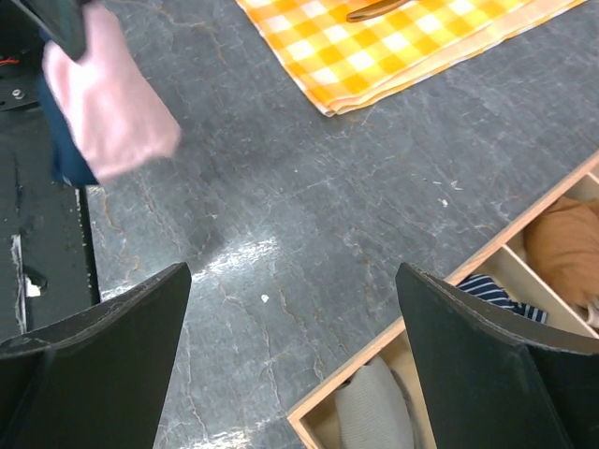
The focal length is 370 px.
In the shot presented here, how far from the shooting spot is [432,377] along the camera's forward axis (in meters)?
0.113

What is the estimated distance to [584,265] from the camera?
286 mm

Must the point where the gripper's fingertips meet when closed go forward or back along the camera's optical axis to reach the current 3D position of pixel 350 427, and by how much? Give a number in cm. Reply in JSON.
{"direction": "forward", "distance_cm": 11.7}

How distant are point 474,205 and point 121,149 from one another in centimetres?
32.5

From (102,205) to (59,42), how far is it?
0.191 metres

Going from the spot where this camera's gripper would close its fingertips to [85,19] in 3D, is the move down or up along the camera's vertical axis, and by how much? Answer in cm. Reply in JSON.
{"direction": "up", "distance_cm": 14.5}

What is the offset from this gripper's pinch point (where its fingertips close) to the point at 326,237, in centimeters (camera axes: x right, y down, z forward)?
(3.0, -0.9, 21.3)

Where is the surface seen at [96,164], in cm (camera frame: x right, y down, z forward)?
(-13.3, -4.1, 24.2)

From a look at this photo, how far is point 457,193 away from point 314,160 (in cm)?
15.1

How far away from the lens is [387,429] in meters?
0.255

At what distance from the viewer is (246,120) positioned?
1.350ft

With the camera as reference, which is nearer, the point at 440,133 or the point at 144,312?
the point at 144,312

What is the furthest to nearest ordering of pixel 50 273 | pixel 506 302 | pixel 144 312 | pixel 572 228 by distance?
1. pixel 50 273
2. pixel 572 228
3. pixel 506 302
4. pixel 144 312

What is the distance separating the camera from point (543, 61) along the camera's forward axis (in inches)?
16.96

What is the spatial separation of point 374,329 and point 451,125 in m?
0.239

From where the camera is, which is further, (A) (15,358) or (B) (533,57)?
(B) (533,57)

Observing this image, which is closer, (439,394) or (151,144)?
(439,394)

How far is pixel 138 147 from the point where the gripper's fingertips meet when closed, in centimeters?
17.1

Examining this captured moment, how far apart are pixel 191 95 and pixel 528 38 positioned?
1.357 feet

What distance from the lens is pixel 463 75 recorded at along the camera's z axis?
42.7 cm

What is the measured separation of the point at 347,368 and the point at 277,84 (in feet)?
1.045

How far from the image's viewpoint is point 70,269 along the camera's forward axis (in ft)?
1.166

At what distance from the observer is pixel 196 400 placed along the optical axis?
1.028 ft

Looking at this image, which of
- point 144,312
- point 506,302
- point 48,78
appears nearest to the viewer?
point 144,312

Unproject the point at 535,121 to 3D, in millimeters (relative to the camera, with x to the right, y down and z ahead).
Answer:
(264, -116, 402)

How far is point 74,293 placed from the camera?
0.347 meters

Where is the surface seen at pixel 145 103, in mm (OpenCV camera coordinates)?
(-105, -84, 252)
